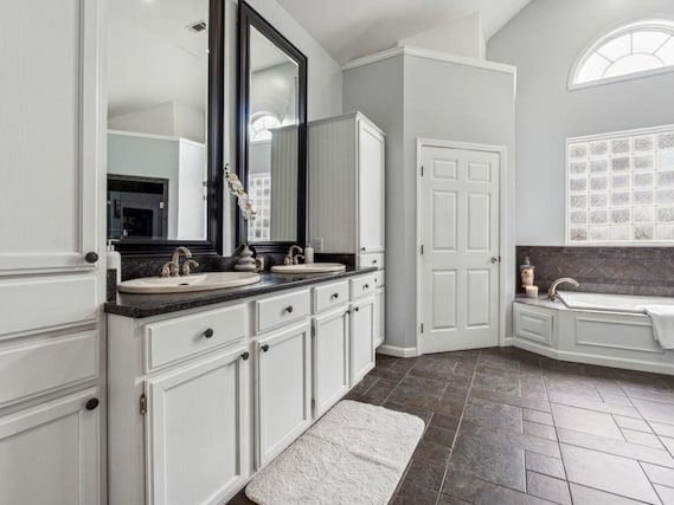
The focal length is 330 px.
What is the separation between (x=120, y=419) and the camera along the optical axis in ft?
3.53

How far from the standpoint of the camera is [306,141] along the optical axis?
298 centimetres

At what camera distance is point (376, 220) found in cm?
316

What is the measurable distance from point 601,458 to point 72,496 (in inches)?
89.8

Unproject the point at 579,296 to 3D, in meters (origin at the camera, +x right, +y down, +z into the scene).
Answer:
(2.73, 0.49, 3.74)

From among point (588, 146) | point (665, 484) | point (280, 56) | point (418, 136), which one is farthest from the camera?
point (588, 146)

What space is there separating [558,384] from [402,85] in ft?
9.70

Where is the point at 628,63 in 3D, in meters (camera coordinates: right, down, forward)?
(3.48, -2.26, 3.97)

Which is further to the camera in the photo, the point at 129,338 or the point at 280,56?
the point at 280,56

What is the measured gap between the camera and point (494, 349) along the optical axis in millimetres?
3456

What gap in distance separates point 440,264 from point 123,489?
2.93 metres

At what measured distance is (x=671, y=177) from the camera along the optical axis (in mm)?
3780

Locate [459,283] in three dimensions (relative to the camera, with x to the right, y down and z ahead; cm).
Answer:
(125, 32, 342)

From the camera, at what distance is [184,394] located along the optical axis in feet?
3.84

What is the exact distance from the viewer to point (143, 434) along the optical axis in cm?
105

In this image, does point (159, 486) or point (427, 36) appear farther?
point (427, 36)

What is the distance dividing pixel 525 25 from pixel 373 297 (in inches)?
169

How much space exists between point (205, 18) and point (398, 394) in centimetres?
277

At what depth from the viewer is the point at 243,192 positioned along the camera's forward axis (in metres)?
2.17

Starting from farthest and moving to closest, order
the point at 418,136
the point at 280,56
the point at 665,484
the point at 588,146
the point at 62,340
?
1. the point at 588,146
2. the point at 418,136
3. the point at 280,56
4. the point at 665,484
5. the point at 62,340

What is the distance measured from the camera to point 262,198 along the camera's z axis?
251 cm

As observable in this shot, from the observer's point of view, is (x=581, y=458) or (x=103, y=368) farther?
(x=581, y=458)

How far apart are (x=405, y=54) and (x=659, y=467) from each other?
11.5 ft
